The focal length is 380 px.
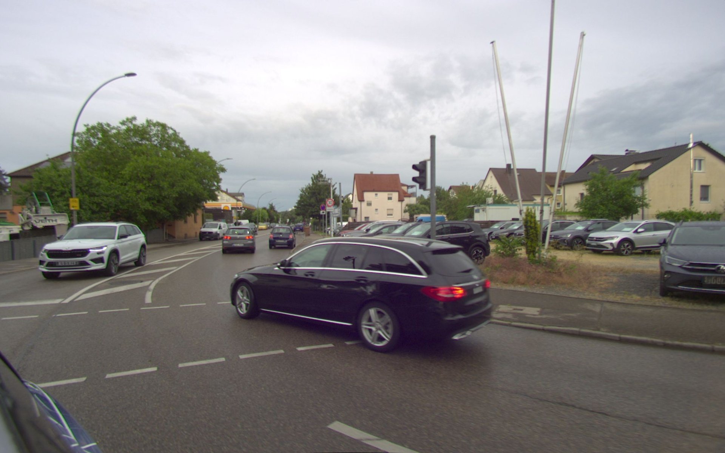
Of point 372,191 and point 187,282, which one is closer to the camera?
point 187,282

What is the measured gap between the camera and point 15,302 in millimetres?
7925

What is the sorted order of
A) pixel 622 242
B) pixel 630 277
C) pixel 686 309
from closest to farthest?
pixel 686 309 → pixel 630 277 → pixel 622 242

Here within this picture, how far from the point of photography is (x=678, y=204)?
35.3 metres

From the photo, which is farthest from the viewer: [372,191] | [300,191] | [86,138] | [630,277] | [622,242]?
[372,191]

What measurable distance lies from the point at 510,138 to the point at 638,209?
27.2m

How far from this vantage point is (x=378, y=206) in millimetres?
70416

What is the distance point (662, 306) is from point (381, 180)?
6751 centimetres

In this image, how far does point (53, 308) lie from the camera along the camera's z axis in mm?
7330

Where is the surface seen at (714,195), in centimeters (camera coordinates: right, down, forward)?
(3439, -275, 3623)

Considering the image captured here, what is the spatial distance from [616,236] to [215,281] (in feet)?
53.1

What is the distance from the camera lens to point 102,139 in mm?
30228

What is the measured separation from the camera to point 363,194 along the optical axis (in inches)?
2792

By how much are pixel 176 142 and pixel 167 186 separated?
254 inches

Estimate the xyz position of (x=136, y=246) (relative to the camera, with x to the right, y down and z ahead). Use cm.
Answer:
(-808, 76, 1382)

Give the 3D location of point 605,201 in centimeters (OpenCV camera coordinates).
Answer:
(2075, -189, 3137)

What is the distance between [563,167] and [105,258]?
46.9 feet

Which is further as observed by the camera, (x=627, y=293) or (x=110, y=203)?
(x=110, y=203)

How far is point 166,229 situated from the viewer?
3727cm

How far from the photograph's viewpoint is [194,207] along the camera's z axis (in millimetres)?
38433

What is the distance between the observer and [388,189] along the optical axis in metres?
72.3

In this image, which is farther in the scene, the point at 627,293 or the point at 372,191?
the point at 372,191

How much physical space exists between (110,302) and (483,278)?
25.0ft
